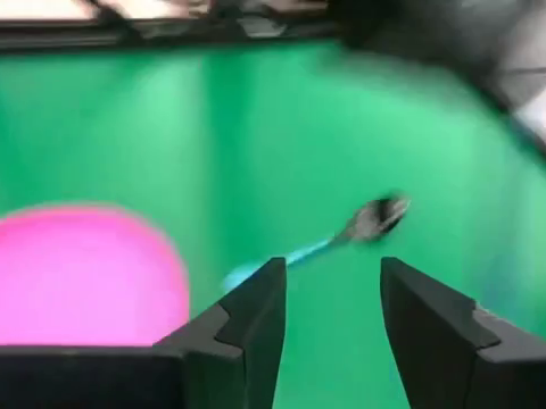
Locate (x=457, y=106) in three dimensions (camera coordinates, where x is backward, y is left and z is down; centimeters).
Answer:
(-56.7, -29.5, -15.7)

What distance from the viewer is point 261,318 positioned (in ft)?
0.22

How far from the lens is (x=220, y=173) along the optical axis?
0.41 m

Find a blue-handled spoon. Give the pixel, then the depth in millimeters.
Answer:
(355, 227), 371 millimeters

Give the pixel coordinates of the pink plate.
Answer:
(48, 273)

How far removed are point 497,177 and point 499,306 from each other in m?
0.20

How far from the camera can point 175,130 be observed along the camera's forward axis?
0.45m

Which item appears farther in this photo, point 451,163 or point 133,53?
point 133,53

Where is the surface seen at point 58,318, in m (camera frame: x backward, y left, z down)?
(-0.289, 0.161, 0.087)

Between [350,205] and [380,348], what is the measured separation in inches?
6.20

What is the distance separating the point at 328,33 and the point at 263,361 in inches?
26.38

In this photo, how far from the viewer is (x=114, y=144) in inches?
16.62

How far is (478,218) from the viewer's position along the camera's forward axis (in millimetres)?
413

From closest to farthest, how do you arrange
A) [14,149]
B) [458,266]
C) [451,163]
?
[458,266] < [14,149] < [451,163]

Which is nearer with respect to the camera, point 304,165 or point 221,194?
point 221,194

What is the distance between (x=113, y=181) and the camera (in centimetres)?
38.9

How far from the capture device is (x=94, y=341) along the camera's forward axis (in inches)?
11.04

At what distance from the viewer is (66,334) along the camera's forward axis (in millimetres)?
282

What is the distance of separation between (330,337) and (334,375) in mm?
30
